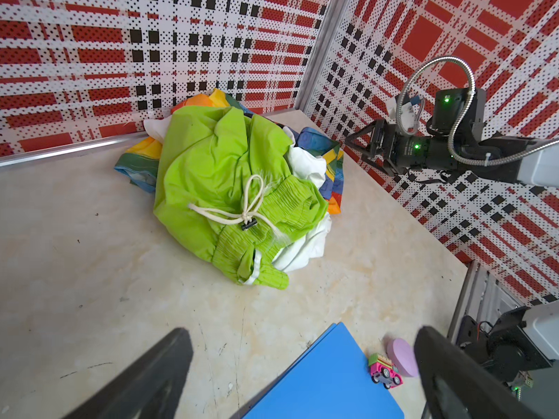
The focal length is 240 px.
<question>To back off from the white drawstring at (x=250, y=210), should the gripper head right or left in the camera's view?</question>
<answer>right</answer>
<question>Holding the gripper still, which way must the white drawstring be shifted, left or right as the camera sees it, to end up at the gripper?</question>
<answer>right</answer>
